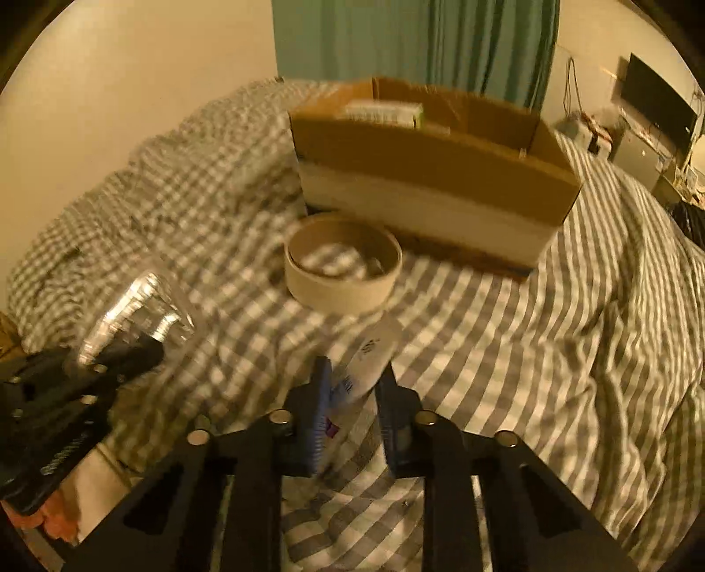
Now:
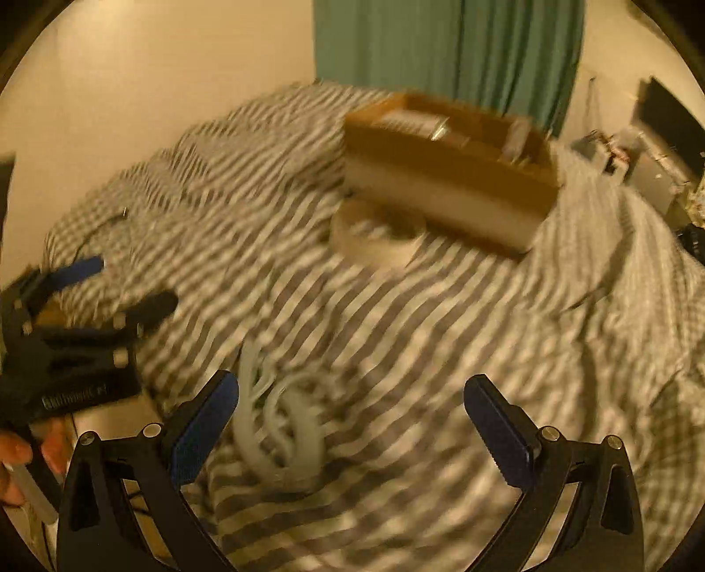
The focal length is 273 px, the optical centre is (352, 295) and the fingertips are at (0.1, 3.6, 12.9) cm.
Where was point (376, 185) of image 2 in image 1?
[340, 198]
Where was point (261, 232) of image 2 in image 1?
[206, 270]
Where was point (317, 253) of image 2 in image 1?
[270, 297]
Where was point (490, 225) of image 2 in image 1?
[487, 238]
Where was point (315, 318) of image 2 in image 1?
[272, 388]
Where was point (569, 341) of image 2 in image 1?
[586, 379]
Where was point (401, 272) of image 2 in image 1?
[377, 315]
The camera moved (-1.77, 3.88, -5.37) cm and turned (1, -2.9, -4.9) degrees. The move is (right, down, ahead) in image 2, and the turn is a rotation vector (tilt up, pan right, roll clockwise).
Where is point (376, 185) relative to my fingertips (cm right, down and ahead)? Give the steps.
Match in image 1: (340, 198)
Lens distortion: too large to triangulate
Estimated depth ~ 26.5 cm
Right of the camera ~ 2.5 cm
Down from the camera ~ -11.4 cm
Offset = (right, down, depth) - fingertips = (2.5, -11.4, 26.5) - (0.1, 3.6, 12.9) = (2.4, -15.0, 13.6) cm
Between the fingers? no
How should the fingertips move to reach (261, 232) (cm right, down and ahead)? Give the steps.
Match in image 1: (206, 270)
Lens distortion: too large to triangulate
Estimated depth ~ 27.1 cm
Right of the camera ~ -9.6 cm
Down from the camera ~ -6.7 cm
Offset = (right, down, depth) - fingertips = (-9.6, -6.7, 27.1) - (0.1, 3.6, 12.9) = (-9.7, -10.3, 14.2) cm
Between the fingers? no
